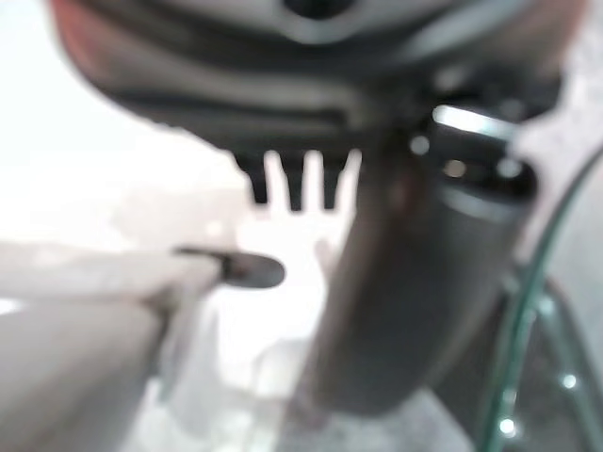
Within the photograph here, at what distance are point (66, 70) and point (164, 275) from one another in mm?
455

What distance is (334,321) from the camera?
82 mm

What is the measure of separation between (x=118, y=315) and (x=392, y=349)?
0.269ft

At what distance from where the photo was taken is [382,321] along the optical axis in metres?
0.07

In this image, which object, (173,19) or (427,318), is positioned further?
(427,318)

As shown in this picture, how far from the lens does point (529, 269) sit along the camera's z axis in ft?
0.48

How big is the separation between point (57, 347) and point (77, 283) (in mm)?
45

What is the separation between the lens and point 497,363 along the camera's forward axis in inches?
5.54

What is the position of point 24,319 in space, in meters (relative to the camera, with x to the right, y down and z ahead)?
(-0.076, 0.022, 0.075)

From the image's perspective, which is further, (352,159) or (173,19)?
(352,159)

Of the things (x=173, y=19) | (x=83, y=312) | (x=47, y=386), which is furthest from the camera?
(x=83, y=312)

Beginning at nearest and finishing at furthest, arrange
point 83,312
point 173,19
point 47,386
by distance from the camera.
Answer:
1. point 173,19
2. point 47,386
3. point 83,312

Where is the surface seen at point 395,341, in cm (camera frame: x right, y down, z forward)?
(2.1, 2.7, 7.3)

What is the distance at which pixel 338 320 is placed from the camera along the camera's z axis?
80 millimetres

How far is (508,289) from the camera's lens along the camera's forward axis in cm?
14.8

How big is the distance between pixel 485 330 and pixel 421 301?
0.378ft

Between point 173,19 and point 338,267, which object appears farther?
point 338,267

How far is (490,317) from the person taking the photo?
5.91 inches

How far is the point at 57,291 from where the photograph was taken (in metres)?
0.10

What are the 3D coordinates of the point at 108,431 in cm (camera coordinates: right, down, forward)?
(-5.1, 4.8, 7.0)

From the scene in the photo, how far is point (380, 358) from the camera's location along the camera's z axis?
0.263ft

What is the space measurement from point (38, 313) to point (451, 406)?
18.9cm

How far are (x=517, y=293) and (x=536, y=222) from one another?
146 millimetres
